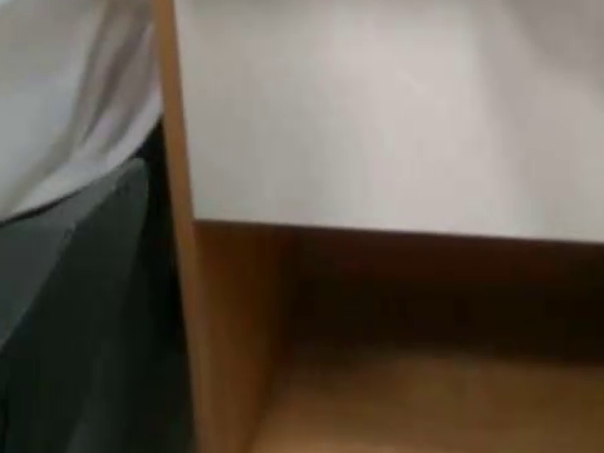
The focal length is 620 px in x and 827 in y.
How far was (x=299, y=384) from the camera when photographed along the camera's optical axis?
0.602 metres

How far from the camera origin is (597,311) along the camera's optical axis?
0.640m

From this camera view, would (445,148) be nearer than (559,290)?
Yes

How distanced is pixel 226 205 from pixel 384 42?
125 mm

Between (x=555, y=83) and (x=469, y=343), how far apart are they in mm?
349

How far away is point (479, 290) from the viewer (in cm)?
68.8

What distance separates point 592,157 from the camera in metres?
0.324

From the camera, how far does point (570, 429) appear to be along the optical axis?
1.761 ft

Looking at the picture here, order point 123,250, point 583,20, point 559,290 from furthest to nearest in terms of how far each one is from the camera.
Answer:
1. point 559,290
2. point 583,20
3. point 123,250

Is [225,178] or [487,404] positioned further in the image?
[487,404]

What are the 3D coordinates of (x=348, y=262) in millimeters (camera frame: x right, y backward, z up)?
(55, -723, -31)

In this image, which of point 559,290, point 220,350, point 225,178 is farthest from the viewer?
point 559,290

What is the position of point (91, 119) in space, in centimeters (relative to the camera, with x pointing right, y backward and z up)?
(-13.4, -39.5, 5.2)

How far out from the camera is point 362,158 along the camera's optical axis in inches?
13.83

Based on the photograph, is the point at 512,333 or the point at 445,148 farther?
the point at 512,333

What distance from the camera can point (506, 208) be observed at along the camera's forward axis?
0.345 m

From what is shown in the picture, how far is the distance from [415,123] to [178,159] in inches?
5.65

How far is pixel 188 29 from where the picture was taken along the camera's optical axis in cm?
34.5

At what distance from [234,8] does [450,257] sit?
43.4 centimetres

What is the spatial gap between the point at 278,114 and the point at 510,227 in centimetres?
14.2

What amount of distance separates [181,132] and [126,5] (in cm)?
10.9

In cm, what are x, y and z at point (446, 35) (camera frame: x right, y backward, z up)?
(7.6, -31.5, 7.6)

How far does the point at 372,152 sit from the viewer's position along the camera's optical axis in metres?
0.349
